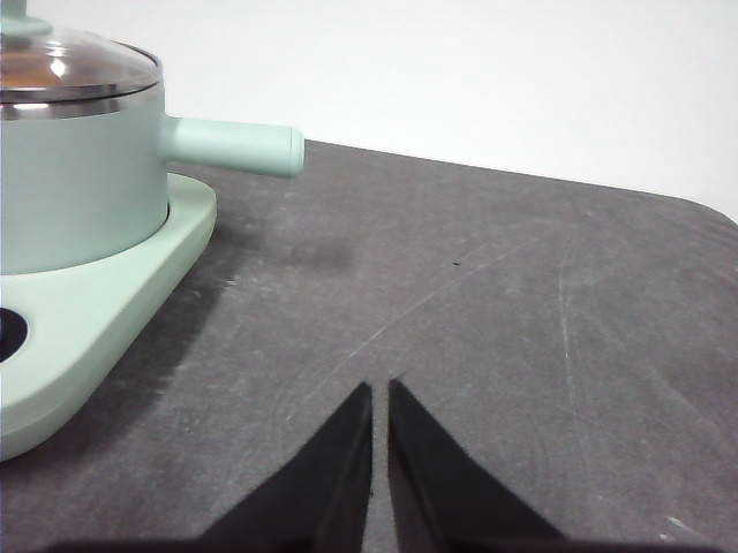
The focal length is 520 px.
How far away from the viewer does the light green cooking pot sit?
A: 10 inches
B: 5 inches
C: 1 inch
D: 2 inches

A

